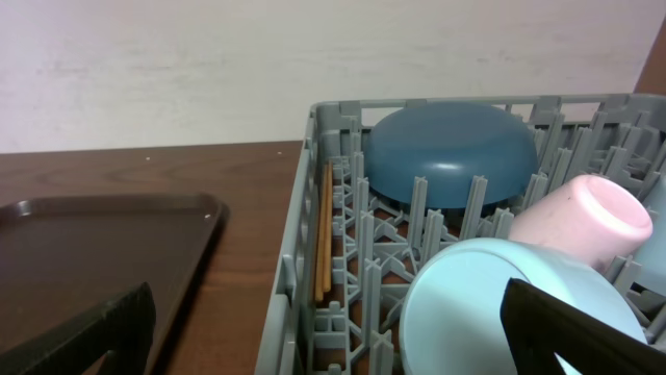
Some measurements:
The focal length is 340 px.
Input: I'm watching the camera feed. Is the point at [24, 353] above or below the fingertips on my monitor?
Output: below
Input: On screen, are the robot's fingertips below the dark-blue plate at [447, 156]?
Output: yes
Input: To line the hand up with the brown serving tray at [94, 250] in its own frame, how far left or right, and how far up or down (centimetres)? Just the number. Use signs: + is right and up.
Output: (-26.2, -14.7)
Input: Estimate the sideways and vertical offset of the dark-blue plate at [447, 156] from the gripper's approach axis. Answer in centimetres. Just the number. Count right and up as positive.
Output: (11.4, -4.0)
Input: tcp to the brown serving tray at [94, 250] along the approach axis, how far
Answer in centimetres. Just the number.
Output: 23.3
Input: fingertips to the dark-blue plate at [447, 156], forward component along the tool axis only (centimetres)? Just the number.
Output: 24.2
